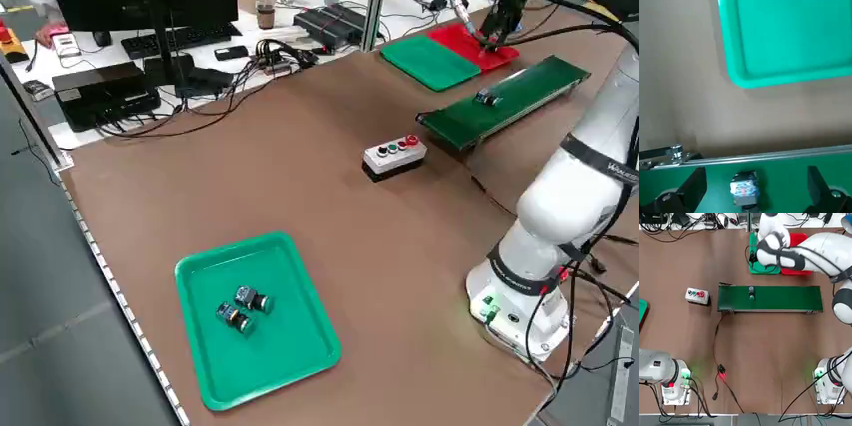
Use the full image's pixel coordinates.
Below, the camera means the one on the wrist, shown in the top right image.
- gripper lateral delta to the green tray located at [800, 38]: Right 7 cm.
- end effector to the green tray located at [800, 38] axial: 18 cm.
